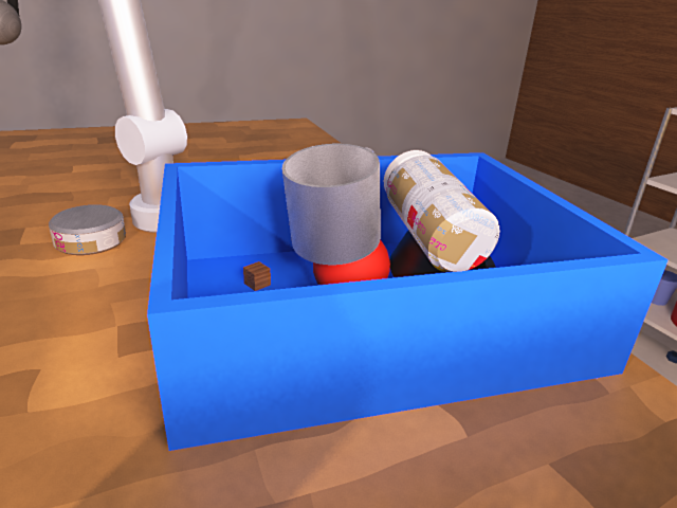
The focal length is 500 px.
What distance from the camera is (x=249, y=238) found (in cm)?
61.8

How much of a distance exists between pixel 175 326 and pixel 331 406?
0.459 ft

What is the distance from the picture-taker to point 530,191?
1.809 feet

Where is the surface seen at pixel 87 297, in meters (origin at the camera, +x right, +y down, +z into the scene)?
(-0.267, 0.047, 0.533)

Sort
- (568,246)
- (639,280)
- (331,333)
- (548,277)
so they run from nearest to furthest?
(331,333) < (548,277) < (639,280) < (568,246)

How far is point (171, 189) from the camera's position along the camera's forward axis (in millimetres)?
493

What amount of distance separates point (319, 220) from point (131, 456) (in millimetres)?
233

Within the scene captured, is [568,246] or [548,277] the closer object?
[548,277]

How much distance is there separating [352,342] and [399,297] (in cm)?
4.7

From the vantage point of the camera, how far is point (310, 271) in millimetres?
599

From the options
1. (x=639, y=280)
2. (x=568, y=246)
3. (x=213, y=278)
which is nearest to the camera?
(x=639, y=280)

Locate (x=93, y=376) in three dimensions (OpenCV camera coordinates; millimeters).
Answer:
(-209, 105, 429)

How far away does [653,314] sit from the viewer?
1523 mm

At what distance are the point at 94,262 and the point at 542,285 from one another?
49.6 cm

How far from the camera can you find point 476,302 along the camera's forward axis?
375mm

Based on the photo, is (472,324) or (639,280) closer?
(472,324)

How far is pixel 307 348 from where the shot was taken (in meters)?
0.354

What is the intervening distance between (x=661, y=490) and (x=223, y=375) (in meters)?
0.319

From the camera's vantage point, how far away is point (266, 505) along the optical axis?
33.0cm

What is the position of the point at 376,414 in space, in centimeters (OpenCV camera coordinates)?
(3.0, 12.9, 40.3)

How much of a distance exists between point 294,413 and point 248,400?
0.130 ft

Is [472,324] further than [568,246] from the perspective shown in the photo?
No

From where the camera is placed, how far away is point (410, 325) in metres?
0.369
